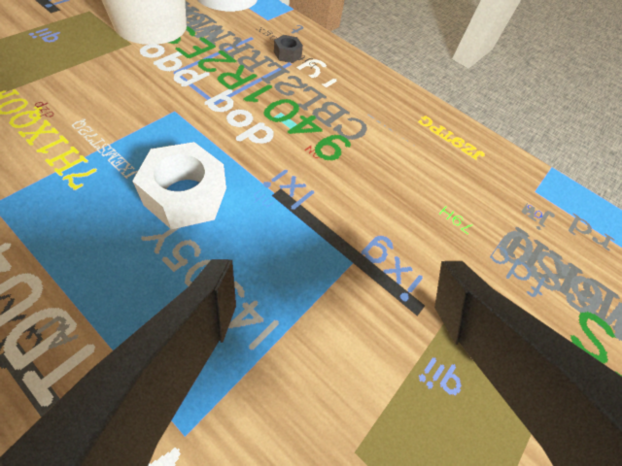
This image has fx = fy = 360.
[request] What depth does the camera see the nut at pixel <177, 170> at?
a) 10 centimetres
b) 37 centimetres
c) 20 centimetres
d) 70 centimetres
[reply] c) 20 centimetres
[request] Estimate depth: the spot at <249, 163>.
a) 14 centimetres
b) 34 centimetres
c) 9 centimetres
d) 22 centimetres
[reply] d) 22 centimetres
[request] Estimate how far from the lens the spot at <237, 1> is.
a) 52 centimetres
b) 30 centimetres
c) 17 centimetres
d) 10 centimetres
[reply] b) 30 centimetres
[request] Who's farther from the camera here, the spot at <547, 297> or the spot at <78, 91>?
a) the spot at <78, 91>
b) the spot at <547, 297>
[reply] a) the spot at <78, 91>
